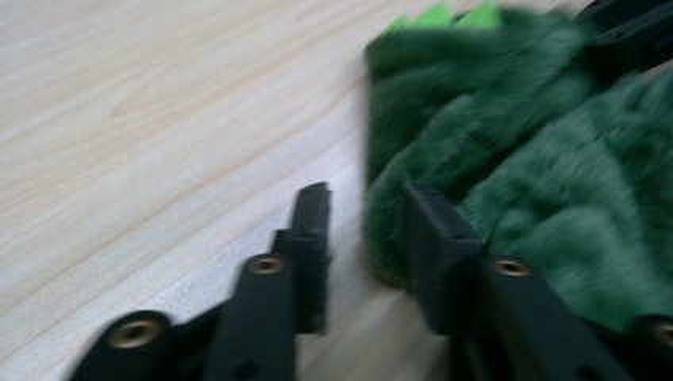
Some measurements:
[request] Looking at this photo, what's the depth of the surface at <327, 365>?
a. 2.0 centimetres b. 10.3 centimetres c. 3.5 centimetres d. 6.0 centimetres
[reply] b. 10.3 centimetres
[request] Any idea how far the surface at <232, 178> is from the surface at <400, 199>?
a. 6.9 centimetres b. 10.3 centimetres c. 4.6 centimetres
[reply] a. 6.9 centimetres
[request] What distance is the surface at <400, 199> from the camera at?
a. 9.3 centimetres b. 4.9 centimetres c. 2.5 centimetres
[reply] a. 9.3 centimetres
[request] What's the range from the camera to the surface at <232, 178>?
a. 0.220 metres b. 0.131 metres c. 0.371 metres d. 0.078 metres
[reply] b. 0.131 metres
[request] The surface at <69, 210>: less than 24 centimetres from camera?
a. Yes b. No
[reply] a. Yes
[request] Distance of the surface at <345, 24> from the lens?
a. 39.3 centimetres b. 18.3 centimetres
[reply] b. 18.3 centimetres
